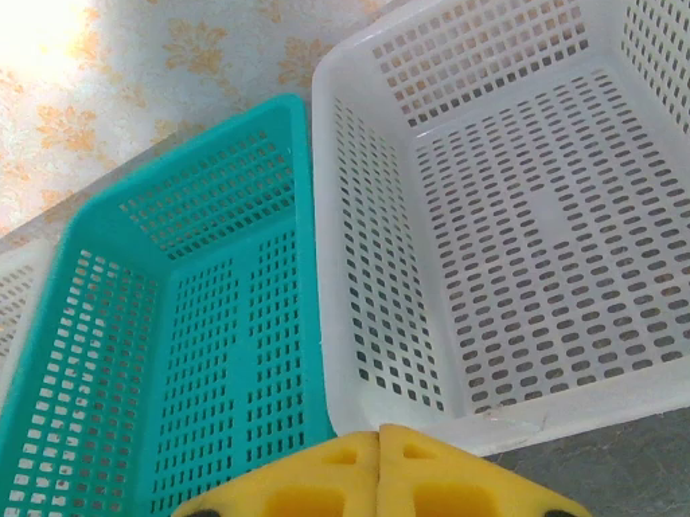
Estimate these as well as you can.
sensor-to-surface at x=558, y=239 distance ... 0.35m
closer one (the white basket near x=349, y=273, the surface at x=65, y=255) ... the white basket near x=349, y=273
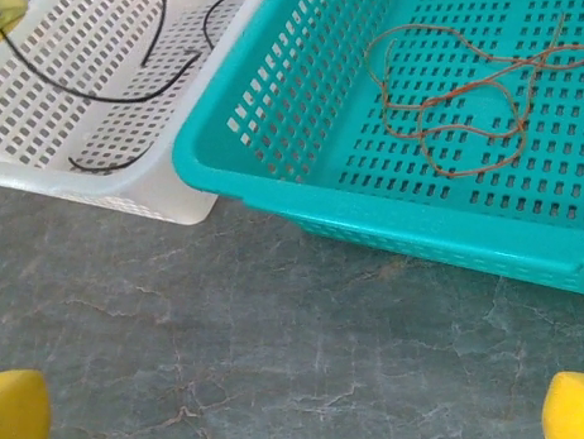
sensor-to-surface at x=330, y=257 distance ... 0.32m
closer one (the surface at x=522, y=127, the surface at x=109, y=156) ... the surface at x=522, y=127
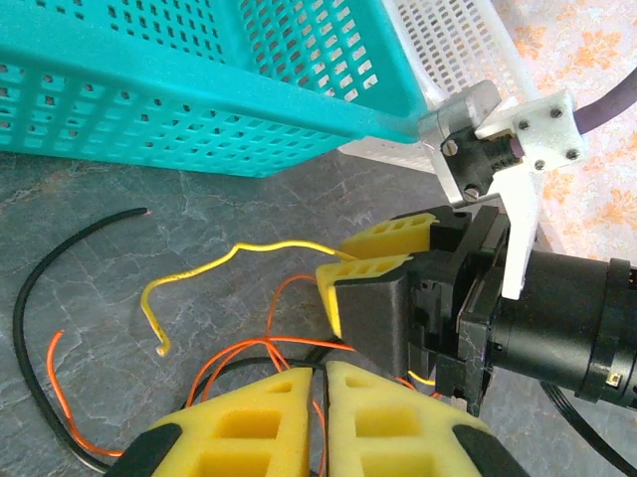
sensor-to-surface at x=540, y=454 distance ... 0.33m
closer one (the surface at x=500, y=378, the surface at x=67, y=271) ... the surface at x=67, y=271
